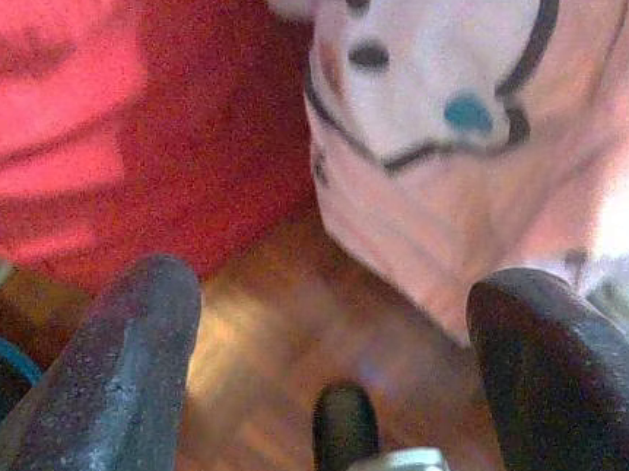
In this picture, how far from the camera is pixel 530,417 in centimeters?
8.0cm
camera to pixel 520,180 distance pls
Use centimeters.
29.7cm
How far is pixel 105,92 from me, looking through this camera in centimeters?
31.3cm
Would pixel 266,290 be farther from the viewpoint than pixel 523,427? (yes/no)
yes
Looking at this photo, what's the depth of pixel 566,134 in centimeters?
25.8cm
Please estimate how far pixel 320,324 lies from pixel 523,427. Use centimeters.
58.3cm
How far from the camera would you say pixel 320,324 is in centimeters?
66.0cm
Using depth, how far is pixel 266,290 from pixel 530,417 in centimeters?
59.3cm
